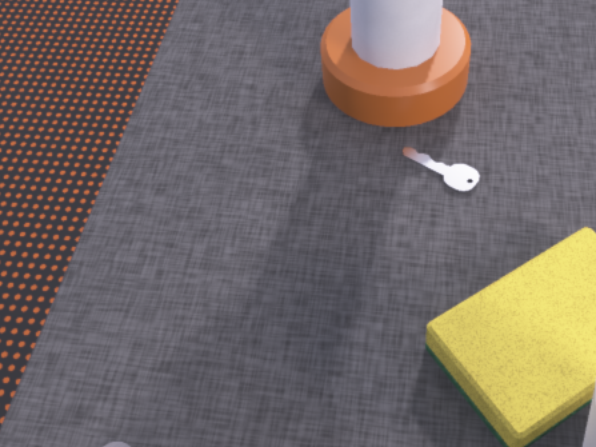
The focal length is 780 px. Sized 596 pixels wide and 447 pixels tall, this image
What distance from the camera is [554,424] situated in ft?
1.223

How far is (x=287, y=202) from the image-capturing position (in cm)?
47.6

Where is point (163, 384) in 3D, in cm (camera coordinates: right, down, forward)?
(-6.9, 8.3, 41.1)

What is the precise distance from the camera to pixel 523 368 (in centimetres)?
37.1

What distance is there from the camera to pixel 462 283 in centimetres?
43.0

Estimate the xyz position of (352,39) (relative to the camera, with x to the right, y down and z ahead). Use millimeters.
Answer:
(35, -118, 496)

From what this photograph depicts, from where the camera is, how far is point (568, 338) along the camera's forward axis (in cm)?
37.9

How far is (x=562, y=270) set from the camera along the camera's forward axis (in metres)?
0.402

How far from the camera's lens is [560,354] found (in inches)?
14.73

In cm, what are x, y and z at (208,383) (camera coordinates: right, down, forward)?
(-4.6, 8.2, 40.9)

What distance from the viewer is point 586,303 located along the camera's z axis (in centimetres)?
38.9

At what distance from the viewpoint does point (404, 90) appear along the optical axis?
47.7 centimetres
